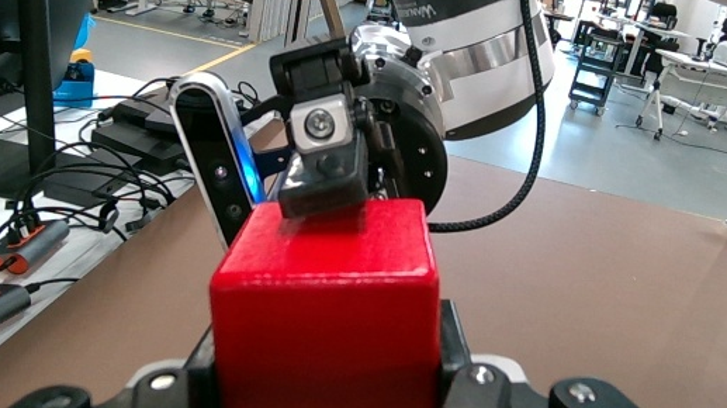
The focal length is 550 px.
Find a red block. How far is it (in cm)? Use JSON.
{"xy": [326, 300], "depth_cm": 11.9}
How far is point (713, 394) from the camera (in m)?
0.740
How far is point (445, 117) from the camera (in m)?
0.379
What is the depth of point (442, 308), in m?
0.152
